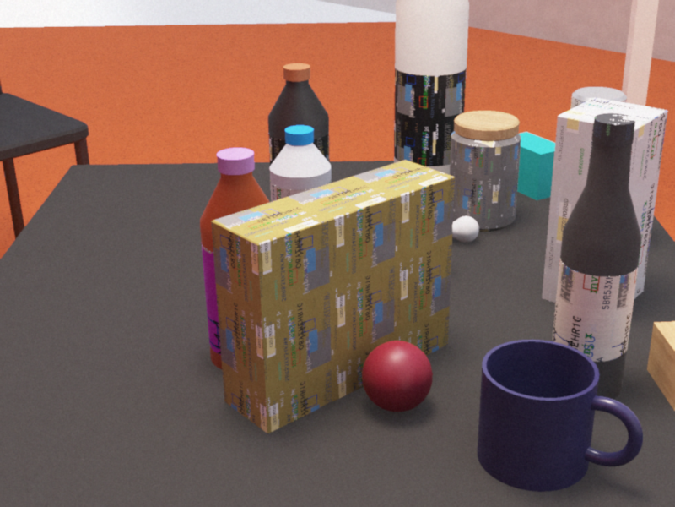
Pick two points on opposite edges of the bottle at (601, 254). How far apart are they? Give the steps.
Physical size ≈ 5.8 cm
Edge pixels: (561, 249), (638, 259)
Apparent size = √((638 - 561)² + (259 - 249)²) = 78 px
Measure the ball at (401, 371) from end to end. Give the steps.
Physical size ≈ 5.5 cm
Edge pixels: (372, 401), (422, 351)
Apparent size = √((422 - 372)² + (401 - 351)²) = 71 px
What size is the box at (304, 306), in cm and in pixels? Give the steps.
Physical size ≈ 21.3 cm
Edge pixels: (220, 333), (451, 260)
Apparent size = √((451 - 220)² + (333 - 260)²) = 242 px
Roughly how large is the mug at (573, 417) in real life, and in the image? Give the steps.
Physical size ≈ 11.0 cm
Edge pixels: (479, 412), (639, 421)
Apparent size = √((639 - 479)² + (421 - 412)²) = 160 px
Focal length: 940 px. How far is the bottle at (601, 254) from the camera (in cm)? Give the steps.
Depth = focal length · physical size / apparent size = 940 · 5.8 / 78 = 69.9 cm
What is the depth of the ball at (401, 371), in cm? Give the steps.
Depth = focal length · physical size / apparent size = 940 · 5.5 / 71 = 72.8 cm
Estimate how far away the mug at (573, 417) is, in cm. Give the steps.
Depth = focal length · physical size / apparent size = 940 · 11.0 / 160 = 64.6 cm
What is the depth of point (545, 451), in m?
0.66
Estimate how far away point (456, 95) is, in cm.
115.2
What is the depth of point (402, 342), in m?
0.75
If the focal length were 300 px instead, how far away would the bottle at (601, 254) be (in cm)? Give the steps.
Depth = focal length · physical size / apparent size = 300 · 5.8 / 78 = 22.3 cm
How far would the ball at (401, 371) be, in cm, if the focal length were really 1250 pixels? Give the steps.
Depth = focal length · physical size / apparent size = 1250 · 5.5 / 71 = 96.8 cm
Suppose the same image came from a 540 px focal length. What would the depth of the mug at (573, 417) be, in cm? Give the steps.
Depth = focal length · physical size / apparent size = 540 · 11.0 / 160 = 37.1 cm
